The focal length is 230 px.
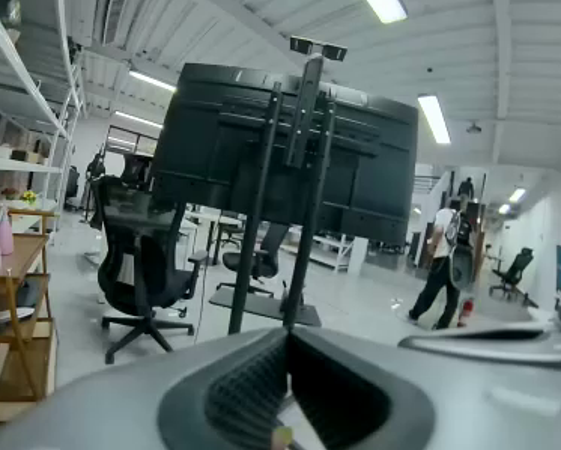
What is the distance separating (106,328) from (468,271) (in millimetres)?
3323

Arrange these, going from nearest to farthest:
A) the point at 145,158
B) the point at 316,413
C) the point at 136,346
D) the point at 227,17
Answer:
the point at 316,413
the point at 145,158
the point at 136,346
the point at 227,17

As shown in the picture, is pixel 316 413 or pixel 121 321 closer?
pixel 316 413

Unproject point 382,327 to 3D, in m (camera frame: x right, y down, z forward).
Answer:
(1.098, 1.111, 2.221)

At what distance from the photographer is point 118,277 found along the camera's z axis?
100.7cm

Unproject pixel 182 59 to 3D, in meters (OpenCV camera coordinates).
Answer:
(-1.392, -2.341, 2.623)

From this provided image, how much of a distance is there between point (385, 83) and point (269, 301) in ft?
9.342

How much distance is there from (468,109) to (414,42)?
135.7 centimetres

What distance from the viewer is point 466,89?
1894 mm

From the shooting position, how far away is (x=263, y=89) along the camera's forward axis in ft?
2.993

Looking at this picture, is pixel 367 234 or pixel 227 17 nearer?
pixel 367 234

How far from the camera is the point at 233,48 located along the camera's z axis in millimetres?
2311

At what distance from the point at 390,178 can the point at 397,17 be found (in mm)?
1190

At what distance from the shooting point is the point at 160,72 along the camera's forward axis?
9.156ft

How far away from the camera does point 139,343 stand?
4.120 ft

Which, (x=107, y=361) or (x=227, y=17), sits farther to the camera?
(x=227, y=17)

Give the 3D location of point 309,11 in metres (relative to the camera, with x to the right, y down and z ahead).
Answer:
(0.259, -1.929, 1.567)

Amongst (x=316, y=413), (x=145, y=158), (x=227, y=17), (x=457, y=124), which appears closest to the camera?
(x=316, y=413)

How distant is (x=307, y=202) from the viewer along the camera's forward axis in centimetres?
80.4

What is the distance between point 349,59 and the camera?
7.009 ft

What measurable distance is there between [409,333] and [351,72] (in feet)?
10.088

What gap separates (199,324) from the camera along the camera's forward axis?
1.715 m

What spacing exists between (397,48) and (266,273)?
2639 mm
